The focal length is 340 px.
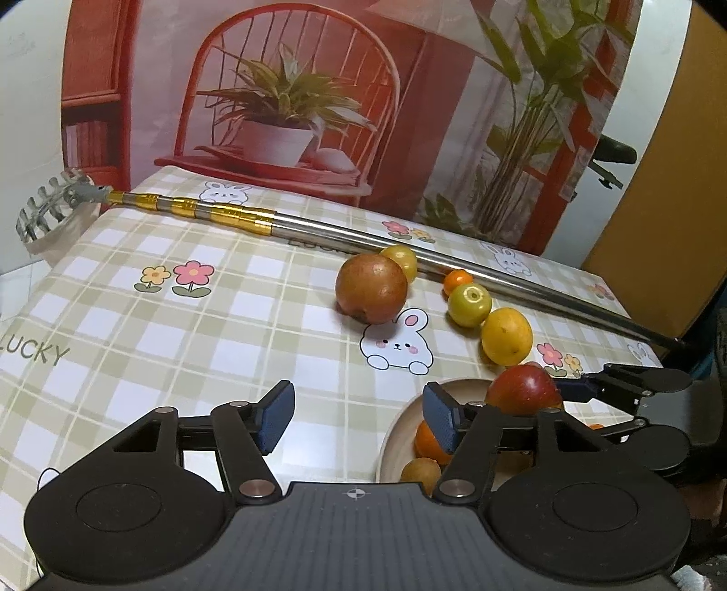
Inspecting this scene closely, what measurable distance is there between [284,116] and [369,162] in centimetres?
19.7

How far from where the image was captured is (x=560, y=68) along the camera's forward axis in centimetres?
49.1

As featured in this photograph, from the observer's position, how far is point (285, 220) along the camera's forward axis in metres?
0.376

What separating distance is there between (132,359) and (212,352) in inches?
2.65

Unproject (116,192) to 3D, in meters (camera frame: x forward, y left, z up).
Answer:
(0.354, 0.324, 0.155)

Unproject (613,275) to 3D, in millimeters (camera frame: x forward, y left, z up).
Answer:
(602, -579, 71)

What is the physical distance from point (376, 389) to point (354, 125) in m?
0.526

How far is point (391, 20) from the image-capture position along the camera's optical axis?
0.443 m

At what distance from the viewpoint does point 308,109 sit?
55.6 centimetres

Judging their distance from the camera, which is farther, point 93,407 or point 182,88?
point 182,88

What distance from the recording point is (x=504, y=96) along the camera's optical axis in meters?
0.548

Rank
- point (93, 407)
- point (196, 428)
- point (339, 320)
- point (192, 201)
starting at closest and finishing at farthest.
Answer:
1. point (196, 428)
2. point (93, 407)
3. point (339, 320)
4. point (192, 201)

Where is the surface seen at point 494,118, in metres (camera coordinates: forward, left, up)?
(0.584, -0.287, 0.390)

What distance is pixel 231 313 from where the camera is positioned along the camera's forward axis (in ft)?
0.929

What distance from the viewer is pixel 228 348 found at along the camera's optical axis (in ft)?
0.840

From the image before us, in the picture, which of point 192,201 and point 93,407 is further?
point 192,201

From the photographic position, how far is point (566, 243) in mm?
1049

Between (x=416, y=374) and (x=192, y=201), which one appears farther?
(x=192, y=201)

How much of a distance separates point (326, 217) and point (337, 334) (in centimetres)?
22.1

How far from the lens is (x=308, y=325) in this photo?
300 mm

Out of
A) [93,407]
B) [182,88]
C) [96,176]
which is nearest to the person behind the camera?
[93,407]

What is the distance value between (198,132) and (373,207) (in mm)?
408

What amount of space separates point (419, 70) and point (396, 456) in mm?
628
